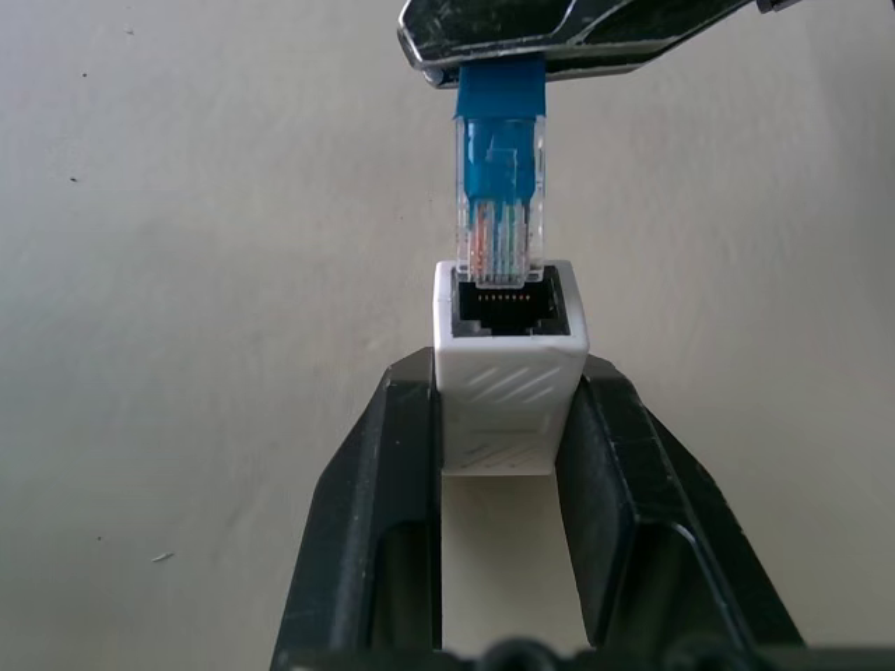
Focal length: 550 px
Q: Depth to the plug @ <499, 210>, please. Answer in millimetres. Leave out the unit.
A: 74
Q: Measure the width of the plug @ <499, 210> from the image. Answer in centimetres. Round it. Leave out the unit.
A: 1
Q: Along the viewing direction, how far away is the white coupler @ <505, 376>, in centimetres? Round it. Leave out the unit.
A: 8
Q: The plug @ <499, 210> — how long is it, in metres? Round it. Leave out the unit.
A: 0.03
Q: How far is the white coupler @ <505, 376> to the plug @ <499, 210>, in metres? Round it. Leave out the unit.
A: 0.02
